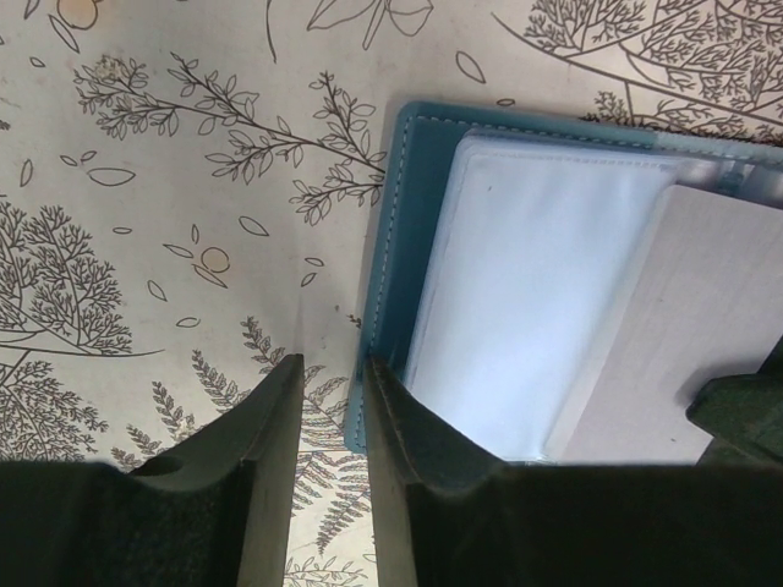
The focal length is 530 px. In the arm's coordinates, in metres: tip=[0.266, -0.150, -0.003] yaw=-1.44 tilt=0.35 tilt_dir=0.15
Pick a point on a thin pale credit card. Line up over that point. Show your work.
Thin pale credit card: at (701, 318)
Spot straight below the gripper: (334, 359)
Offset right in the picture ≈ 0.088 m
Offset up in the picture ≈ 0.025 m
Picture right, in the arm's axes = (cos(yaw), sin(yaw)) = (cos(-1.44), sin(-1.44)) = (0.130, -0.991)
Picture up, in the arm's axes = (-sin(yaw), cos(yaw)) = (0.991, 0.130)
Move = offset right × picture right + offset up × picture up = 0.088 × (0.130, -0.991) + 0.025 × (0.991, 0.130) = (0.036, -0.084) m
New position = tip + move = (0.266, -0.150) + (0.036, -0.084) = (0.302, -0.234) m
Length of the move = √(0.036² + (-0.084)²) = 0.091 m
Lined up before the move (within 0.02 m)? 0.091 ≥ 0.02, so no
